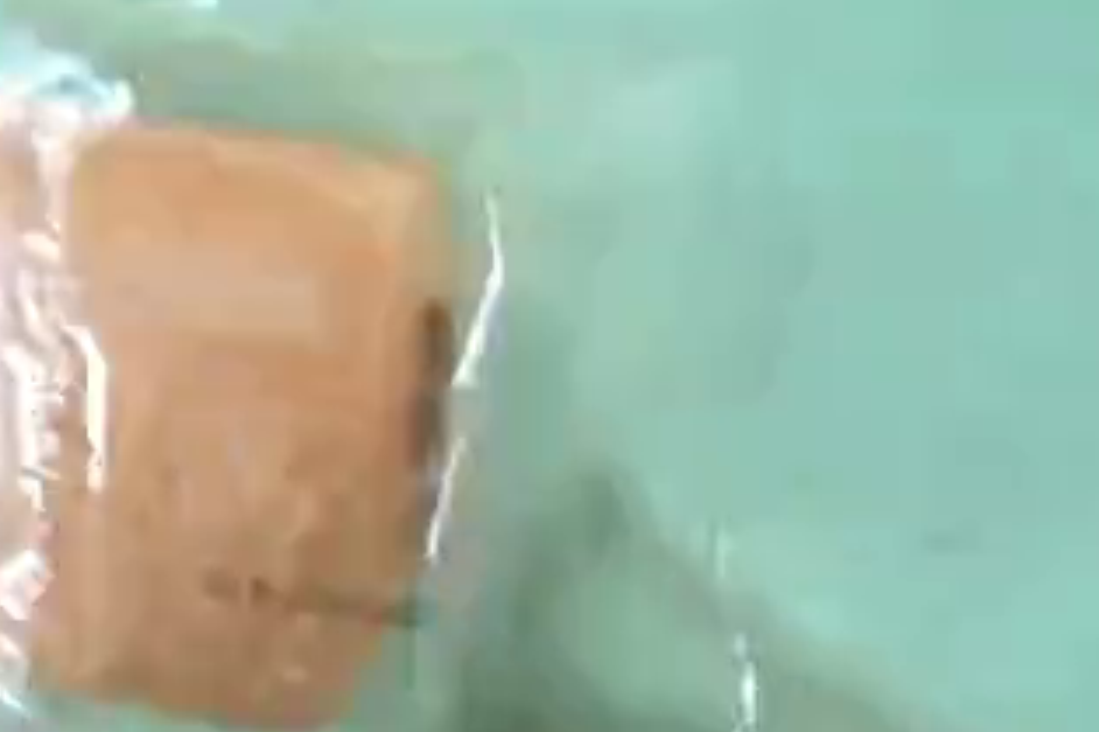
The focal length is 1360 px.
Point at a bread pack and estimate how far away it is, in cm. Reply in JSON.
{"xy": [152, 348], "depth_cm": 18.6}
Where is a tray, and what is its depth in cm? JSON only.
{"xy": [1044, 267], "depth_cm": 18.8}
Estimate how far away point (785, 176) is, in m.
0.191
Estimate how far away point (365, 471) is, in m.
0.189
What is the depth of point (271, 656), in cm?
19.5
